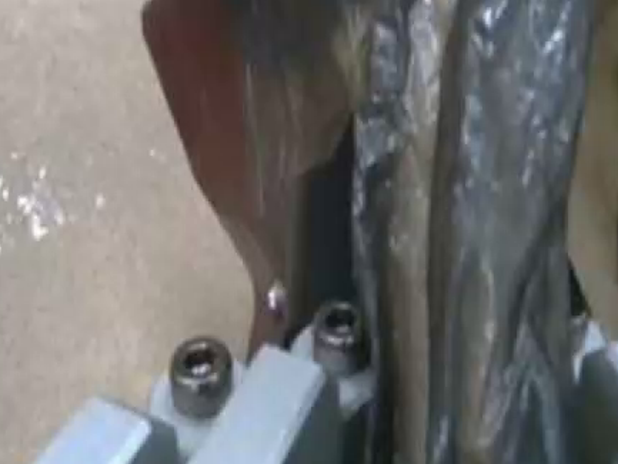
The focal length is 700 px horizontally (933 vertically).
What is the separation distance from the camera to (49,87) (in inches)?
16.40

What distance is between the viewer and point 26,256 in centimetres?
38.5

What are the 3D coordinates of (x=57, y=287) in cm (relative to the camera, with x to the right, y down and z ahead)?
(-13.9, 2.3, 38.7)

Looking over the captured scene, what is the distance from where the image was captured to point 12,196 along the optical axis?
391 mm

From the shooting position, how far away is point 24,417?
36.4 cm

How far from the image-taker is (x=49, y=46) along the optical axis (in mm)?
424

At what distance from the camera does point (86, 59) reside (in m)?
0.431

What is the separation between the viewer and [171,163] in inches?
17.06

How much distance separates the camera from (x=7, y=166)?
1.293 ft

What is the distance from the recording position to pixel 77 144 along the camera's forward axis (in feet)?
1.358
